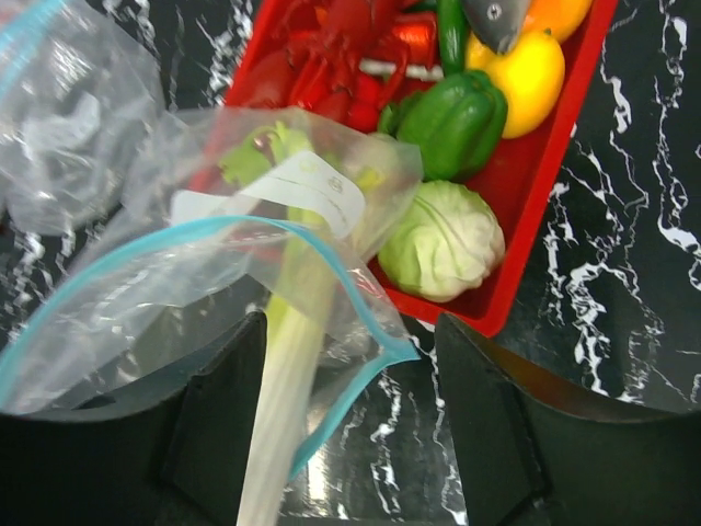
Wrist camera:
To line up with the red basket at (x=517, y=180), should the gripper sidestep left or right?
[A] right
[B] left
A
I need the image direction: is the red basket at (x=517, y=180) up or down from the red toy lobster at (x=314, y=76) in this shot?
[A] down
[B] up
A
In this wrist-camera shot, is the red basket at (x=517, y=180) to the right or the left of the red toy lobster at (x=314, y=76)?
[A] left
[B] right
B
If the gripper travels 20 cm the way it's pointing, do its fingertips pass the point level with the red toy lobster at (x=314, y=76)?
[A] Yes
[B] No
B
